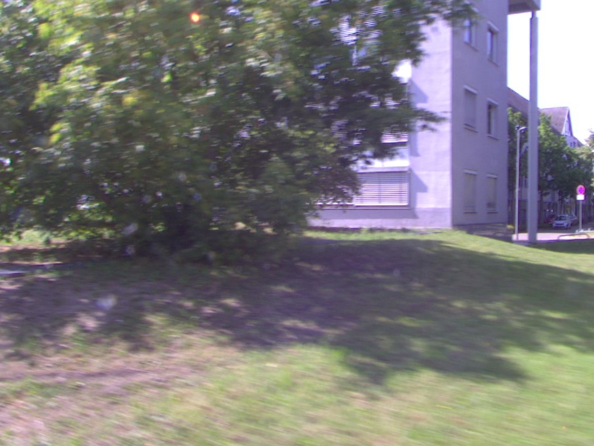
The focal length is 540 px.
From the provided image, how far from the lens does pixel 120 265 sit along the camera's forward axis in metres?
7.58

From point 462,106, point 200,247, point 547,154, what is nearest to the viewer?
point 200,247

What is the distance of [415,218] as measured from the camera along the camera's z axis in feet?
63.5

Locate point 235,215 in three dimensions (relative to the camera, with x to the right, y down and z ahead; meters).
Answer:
(-0.78, -0.10, 7.38)

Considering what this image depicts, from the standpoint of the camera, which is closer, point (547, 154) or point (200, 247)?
point (200, 247)

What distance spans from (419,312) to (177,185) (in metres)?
3.45

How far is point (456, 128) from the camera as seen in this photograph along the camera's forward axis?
745 inches

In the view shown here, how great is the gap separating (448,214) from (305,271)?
12355 millimetres

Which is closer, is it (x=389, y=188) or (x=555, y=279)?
(x=555, y=279)

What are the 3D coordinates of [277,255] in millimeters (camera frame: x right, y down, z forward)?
(-290, 492, 8763)

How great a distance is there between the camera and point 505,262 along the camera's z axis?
9.57 meters

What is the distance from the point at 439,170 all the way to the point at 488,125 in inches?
176

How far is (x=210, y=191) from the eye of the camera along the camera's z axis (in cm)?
739

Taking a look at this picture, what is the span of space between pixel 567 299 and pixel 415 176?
42.3ft

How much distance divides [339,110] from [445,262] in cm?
298

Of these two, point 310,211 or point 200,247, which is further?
point 200,247

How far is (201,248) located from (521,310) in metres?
4.36

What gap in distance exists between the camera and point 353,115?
25.9 ft

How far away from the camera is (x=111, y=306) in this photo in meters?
5.96

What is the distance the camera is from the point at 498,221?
22.9 metres

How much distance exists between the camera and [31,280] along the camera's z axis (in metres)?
6.59

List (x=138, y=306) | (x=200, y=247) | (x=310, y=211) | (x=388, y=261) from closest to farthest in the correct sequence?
1. (x=138, y=306)
2. (x=310, y=211)
3. (x=200, y=247)
4. (x=388, y=261)

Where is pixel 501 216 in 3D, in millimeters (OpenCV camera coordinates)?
(9181, -305, 23277)
